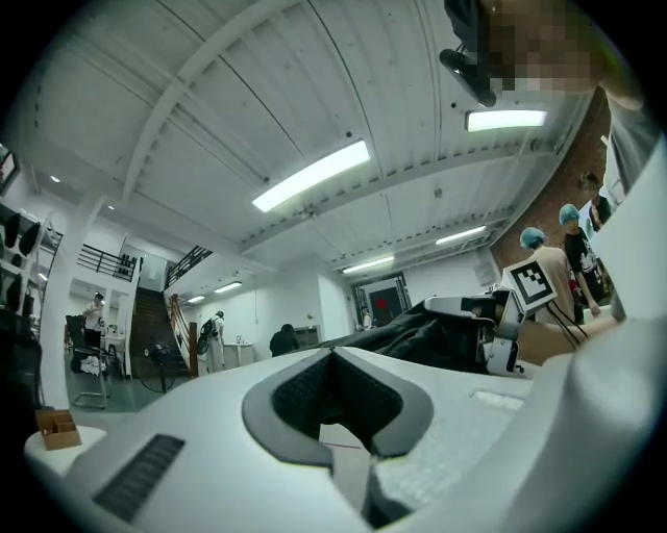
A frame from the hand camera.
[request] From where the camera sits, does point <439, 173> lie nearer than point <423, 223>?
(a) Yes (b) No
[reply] a
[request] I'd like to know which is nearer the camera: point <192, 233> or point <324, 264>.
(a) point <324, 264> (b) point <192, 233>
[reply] b
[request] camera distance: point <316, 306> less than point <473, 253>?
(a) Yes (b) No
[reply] a
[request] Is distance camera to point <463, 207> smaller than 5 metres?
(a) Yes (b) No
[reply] a
